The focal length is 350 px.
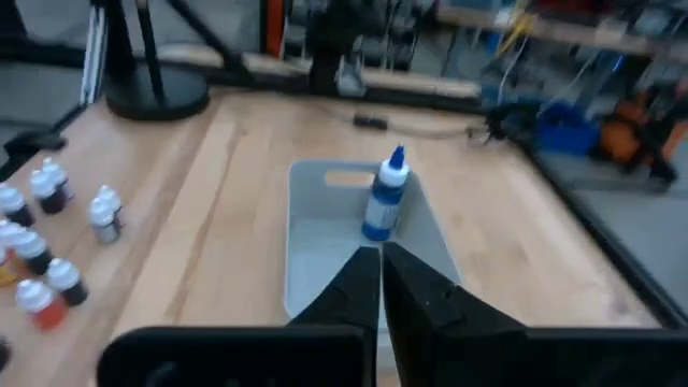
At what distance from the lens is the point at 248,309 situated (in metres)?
0.314

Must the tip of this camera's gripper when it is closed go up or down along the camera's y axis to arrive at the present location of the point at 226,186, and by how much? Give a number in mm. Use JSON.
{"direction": "up", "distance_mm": 30}

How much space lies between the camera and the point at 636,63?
3125 mm

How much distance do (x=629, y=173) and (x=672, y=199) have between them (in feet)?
0.915

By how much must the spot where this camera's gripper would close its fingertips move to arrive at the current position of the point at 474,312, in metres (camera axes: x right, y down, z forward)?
(0.013, 0.003, -0.046)

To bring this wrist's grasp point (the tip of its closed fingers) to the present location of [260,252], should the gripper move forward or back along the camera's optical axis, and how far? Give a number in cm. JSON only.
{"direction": "forward", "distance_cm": 25.7}

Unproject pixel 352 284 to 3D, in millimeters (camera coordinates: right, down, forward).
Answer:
(1, 19, 75)

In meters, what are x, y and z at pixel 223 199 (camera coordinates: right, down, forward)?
(-0.147, 0.005, 0.417)

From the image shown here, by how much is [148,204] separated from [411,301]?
0.399 metres

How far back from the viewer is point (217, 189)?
429mm

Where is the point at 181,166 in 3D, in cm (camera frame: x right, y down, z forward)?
(-21.5, -3.8, 45.3)

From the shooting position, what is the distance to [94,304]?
29.6 cm

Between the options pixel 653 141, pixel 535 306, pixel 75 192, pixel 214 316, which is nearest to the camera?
pixel 214 316

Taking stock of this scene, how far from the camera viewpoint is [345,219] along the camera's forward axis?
416 millimetres

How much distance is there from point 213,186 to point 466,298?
0.412 m

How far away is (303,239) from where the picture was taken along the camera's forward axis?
384 mm

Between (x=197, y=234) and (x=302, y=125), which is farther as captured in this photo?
(x=302, y=125)

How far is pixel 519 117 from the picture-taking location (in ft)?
2.197

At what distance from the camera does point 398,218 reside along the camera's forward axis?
39.9 centimetres

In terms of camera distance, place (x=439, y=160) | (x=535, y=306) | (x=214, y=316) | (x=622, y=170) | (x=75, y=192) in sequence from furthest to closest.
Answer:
(x=622, y=170), (x=439, y=160), (x=75, y=192), (x=535, y=306), (x=214, y=316)

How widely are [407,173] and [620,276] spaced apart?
30.1 cm

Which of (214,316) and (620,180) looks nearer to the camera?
(214,316)

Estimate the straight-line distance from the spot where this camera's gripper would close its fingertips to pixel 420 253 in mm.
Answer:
247

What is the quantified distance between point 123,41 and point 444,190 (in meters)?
0.576

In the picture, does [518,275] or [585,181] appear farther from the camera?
[585,181]

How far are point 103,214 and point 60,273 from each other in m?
0.072

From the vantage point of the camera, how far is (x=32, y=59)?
1.977 ft
